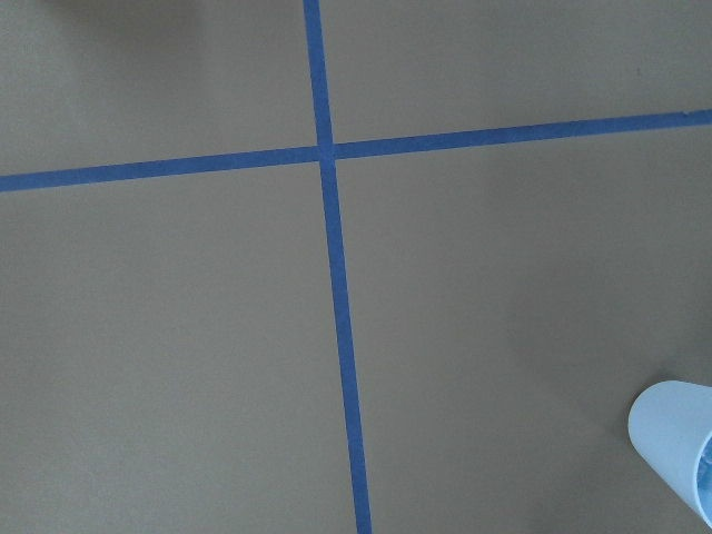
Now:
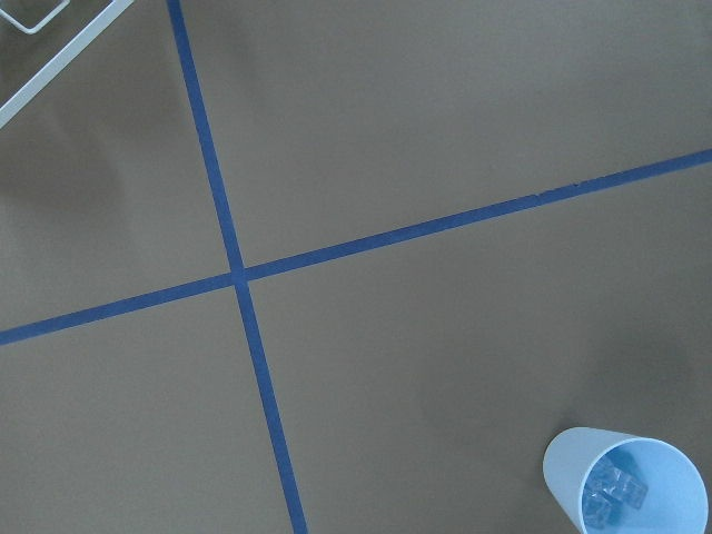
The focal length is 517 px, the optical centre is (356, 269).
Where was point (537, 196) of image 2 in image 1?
[685, 114]
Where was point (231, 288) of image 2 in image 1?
[316, 164]
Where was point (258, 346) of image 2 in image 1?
[337, 236]
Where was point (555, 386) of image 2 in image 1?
[659, 333]
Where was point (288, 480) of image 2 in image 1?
[349, 386]
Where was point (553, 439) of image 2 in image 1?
[646, 390]
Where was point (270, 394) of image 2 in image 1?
[343, 291]
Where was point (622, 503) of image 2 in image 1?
out of view
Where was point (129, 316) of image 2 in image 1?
[195, 178]
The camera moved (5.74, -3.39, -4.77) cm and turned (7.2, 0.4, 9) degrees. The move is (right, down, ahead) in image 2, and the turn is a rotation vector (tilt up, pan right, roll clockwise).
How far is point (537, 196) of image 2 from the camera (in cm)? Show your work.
Same point in image 1: (685, 114)
Lens distortion: small
Without the rotation = (685, 114) rotated by (-7.2, -0.4, -9) degrees = (647, 136)
Disparity in x = 647 - 537 = 110 px
Pixels from centre = 647 - 356 = 291 px
Depth = (focal length * move right - pixels from centre * move ahead) / disparity = (517 * 5.74 - 291 * (-4.77)) / 110 = (2967.58 - (-1388.07)) / 110 = 4355.65 / 110 = 39.6 cm
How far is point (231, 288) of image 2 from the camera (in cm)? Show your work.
Same point in image 1: (316, 164)
Lens distortion: small
Without the rotation = (316, 164) rotated by (-7.2, -0.4, -9) degrees = (302, 238)
Disparity in x = 302 - 231 = 71 px
Pixels from centre = 302 - 356 = -54 px
Depth = (focal length * move right - pixels from centre * move ahead) / disparity = (517 * 5.74 - (-54) * (-4.77)) / 71 = (2967.58 - 257.58) / 71 = 2710 / 71 = 38.2 cm
